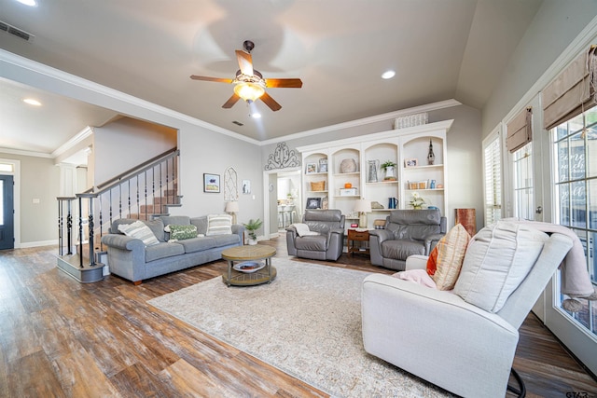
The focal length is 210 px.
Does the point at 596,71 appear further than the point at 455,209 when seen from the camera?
No

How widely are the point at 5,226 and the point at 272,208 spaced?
22.5 ft

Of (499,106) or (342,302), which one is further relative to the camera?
(499,106)

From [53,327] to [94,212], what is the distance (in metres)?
3.60

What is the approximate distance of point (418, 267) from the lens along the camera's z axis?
202 centimetres

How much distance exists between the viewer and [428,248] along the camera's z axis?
3174 mm

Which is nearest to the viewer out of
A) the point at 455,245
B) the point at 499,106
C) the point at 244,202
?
the point at 455,245

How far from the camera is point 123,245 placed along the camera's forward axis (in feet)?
9.43

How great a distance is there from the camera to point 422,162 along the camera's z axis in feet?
14.4

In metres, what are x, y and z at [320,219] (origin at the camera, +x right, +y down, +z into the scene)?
(0.47, 0.44, 4.59)

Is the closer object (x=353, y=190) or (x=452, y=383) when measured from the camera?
(x=452, y=383)

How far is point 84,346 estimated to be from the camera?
5.50 ft

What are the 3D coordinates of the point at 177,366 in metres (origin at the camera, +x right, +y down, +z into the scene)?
(-0.82, 1.14, 1.45)

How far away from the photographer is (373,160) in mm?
4785

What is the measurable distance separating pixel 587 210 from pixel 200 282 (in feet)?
12.5

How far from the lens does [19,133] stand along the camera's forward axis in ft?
15.7

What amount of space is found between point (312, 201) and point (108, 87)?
4309 millimetres

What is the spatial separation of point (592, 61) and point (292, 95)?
321 cm

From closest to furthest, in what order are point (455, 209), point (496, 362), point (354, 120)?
point (496, 362) → point (455, 209) → point (354, 120)

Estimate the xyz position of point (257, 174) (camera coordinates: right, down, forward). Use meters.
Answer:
(-1.23, -0.73, 6.47)

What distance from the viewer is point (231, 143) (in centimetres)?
567

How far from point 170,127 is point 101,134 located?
1682 mm

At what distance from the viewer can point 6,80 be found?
2.63m
